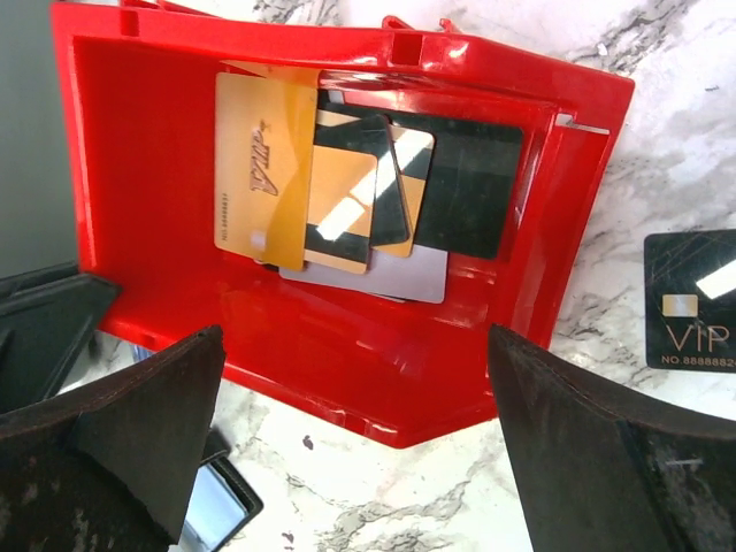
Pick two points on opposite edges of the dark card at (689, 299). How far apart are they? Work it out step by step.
Actual size ~ 5.3 cm
Edges: (689, 232), (689, 369)
Apparent size = 369 - 232 = 137 px
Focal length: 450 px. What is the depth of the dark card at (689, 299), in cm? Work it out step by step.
Depth = focal length * actual size / apparent size = 450 * 5.3 / 137 = 17.4 cm
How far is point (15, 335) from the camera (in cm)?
15.9
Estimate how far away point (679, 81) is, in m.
0.156
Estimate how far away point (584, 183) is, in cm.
13.4
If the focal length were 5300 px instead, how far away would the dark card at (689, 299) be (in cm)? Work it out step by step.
Depth = focal length * actual size / apparent size = 5300 * 5.3 / 137 = 205.0 cm
